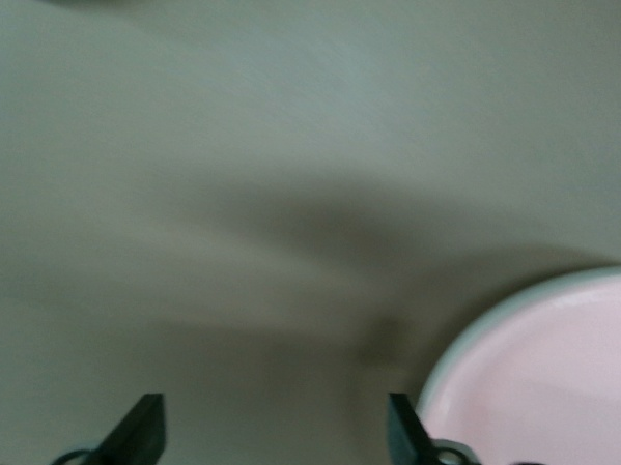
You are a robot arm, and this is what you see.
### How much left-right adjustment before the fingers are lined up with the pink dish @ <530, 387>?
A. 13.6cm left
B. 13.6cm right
B. 13.6cm right

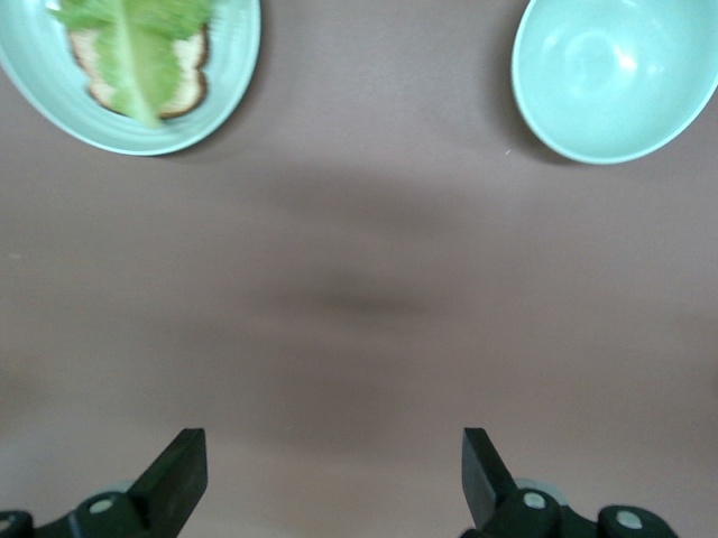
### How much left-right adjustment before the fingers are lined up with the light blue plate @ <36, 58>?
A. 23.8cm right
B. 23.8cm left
B. 23.8cm left

